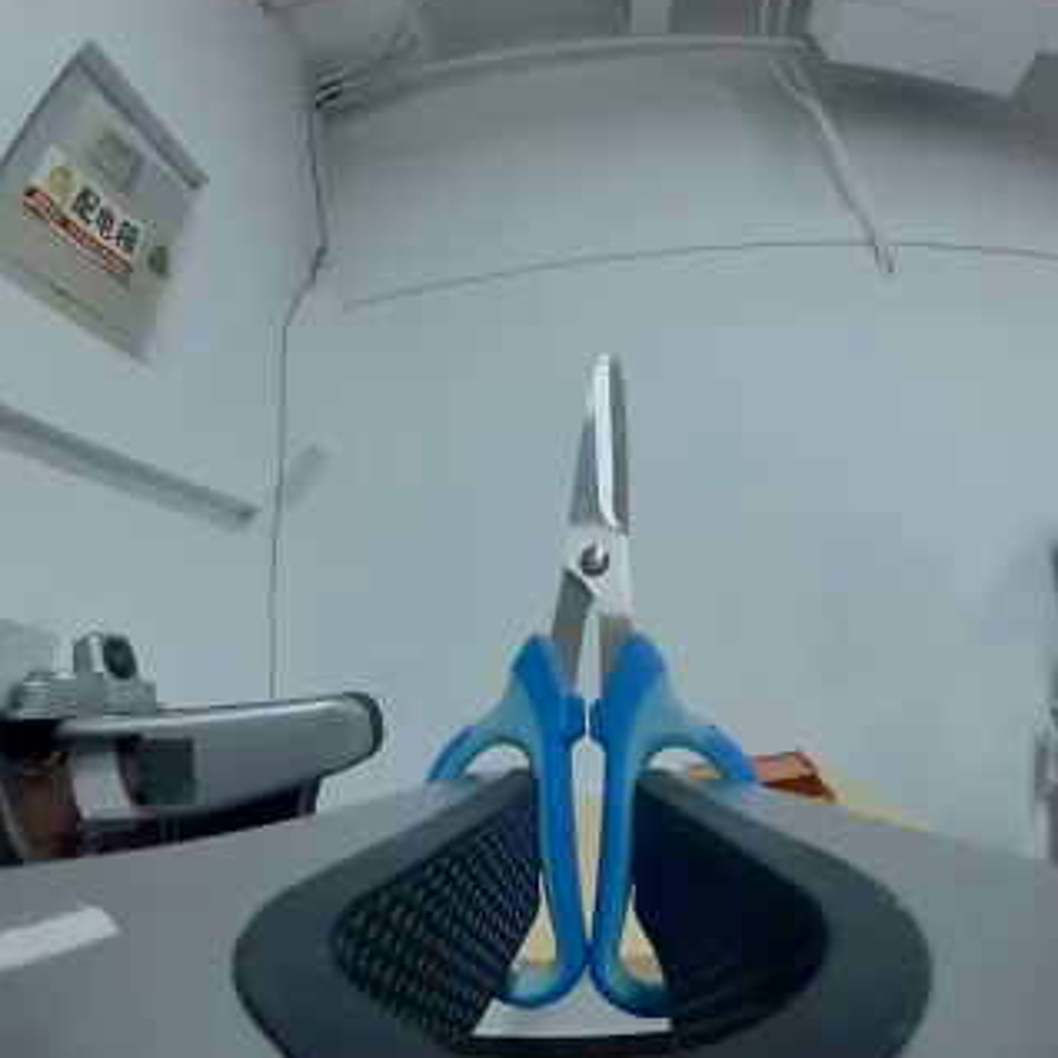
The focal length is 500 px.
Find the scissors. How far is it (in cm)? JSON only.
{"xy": [540, 720], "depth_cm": 11.1}
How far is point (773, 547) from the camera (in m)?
1.163
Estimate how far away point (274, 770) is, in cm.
13.8
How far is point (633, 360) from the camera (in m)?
1.277
